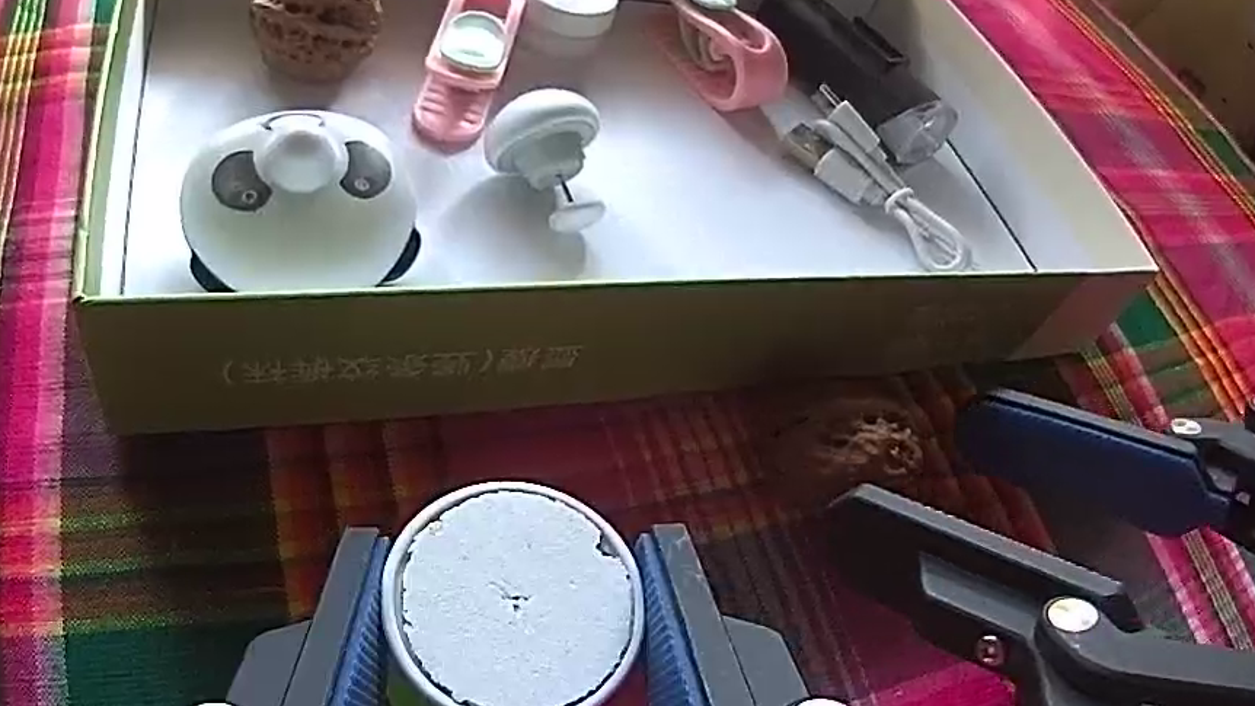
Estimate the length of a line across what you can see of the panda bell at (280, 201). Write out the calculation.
Actual span: about 4.5 cm
Edge pixels: (179, 206), (413, 195)
Span in pixels = sqrt((413 - 179)^2 + (206 - 195)^2) = 234 px
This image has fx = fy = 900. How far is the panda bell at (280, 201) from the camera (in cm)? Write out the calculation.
Depth = focal length * actual span / span in pixels = 900 * 4.5 / 234 = 17.3 cm
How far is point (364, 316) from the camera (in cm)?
13.0
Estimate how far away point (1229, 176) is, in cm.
32.9
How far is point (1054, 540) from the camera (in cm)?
17.2
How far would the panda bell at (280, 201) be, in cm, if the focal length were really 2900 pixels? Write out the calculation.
Depth = focal length * actual span / span in pixels = 2900 * 4.5 / 234 = 55.8 cm
